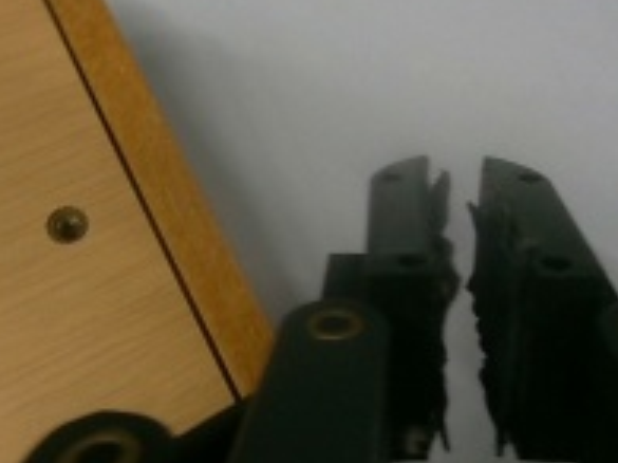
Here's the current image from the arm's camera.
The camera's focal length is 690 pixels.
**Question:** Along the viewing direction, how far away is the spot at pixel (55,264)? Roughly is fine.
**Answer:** Estimated at 0.11 metres.

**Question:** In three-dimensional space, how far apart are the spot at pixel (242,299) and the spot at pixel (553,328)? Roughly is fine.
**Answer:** roughly 0.05 metres

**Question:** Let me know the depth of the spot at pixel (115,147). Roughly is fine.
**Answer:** Roughly 0.12 metres from the viewpoint.

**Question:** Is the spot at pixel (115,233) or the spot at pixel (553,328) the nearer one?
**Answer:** The spot at pixel (553,328), by the look of it.

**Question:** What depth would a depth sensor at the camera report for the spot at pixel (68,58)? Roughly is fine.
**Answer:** Its depth is about 0.12 metres.

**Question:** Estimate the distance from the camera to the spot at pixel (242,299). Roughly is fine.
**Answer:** I'd estimate 0.11 metres.

